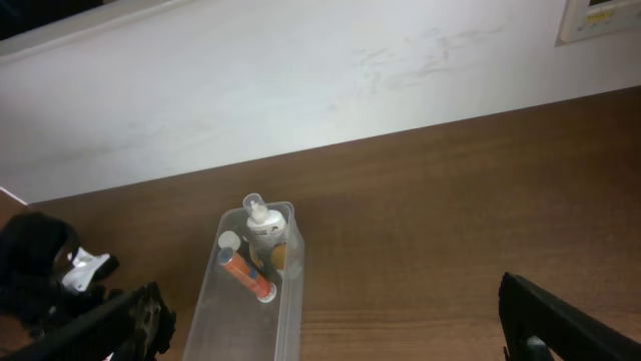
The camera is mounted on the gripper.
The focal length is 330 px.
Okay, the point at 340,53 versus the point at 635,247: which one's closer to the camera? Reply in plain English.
Looking at the point at 340,53 and the point at 635,247, the camera sits closer to the point at 635,247.
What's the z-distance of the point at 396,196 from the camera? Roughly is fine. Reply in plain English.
The depth at the point at 396,196 is 24 inches.
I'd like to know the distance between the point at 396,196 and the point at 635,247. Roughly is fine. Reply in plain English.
The vector from the point at 396,196 to the point at 635,247 has a length of 13 inches.
